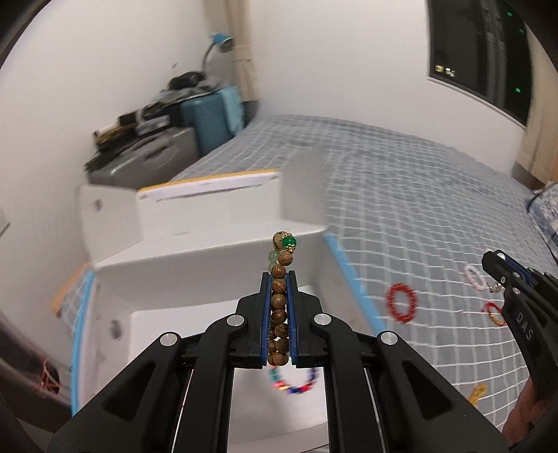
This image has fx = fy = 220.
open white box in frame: yes
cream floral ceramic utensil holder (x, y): no cream floral ceramic utensil holder in this image
